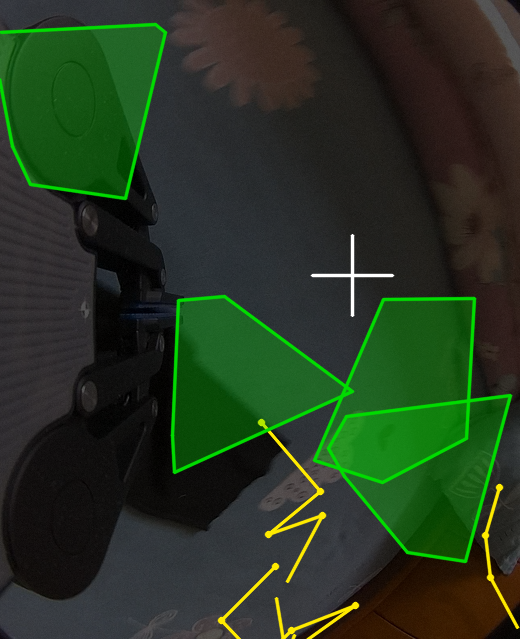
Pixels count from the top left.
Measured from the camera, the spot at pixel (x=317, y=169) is twenty centimetres away.
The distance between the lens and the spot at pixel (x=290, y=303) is twenty centimetres.
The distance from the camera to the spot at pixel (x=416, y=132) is twenty-four centimetres.
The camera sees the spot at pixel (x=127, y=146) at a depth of six centimetres.
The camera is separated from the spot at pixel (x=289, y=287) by twenty centimetres.
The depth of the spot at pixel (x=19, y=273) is four centimetres.
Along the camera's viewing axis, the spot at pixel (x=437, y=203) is twenty-seven centimetres out.
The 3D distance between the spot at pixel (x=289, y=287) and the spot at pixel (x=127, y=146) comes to fifteen centimetres.
